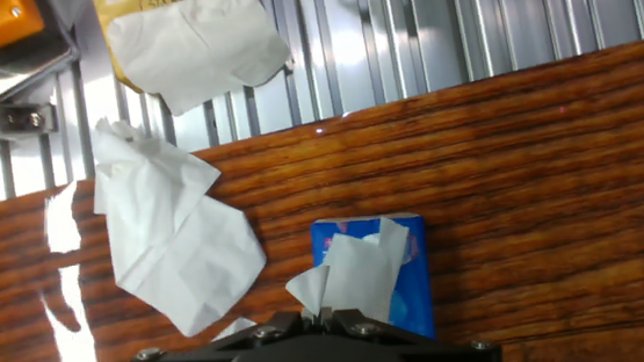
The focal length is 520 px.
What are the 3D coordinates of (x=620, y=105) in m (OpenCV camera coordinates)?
(0.263, -0.067, 0.461)

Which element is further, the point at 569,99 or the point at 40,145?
the point at 40,145

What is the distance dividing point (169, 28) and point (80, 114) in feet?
0.442

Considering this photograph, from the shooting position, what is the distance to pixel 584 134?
1.515 feet

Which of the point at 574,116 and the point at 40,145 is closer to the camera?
the point at 574,116

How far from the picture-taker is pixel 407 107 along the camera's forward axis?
47.4 cm

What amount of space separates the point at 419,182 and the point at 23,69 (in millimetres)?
373

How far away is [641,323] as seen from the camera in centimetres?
45.0

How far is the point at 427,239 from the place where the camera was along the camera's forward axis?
0.467 meters

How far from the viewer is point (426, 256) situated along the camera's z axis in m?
0.427

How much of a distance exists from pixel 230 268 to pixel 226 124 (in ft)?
0.431

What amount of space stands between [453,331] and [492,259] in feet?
0.236

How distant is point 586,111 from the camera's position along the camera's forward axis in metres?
0.463

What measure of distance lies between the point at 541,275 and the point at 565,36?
21.4cm

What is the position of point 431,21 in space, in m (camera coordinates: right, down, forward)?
(0.100, -0.146, 0.477)

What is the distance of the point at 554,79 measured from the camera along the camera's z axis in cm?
46.6

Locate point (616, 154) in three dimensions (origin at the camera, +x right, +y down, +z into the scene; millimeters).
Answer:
(258, -23, 459)

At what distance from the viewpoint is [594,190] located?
45.9cm

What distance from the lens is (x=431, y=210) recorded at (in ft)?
1.534

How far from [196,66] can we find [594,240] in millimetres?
373
